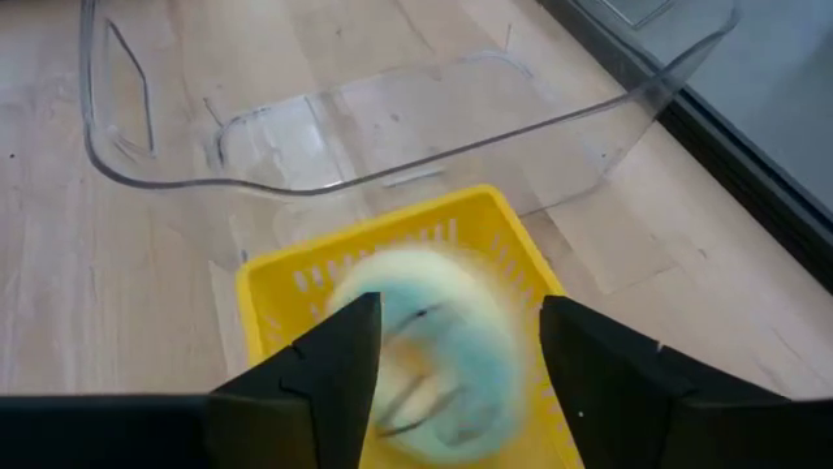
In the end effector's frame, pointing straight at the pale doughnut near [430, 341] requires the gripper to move down.
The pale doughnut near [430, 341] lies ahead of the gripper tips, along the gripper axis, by 2 cm.
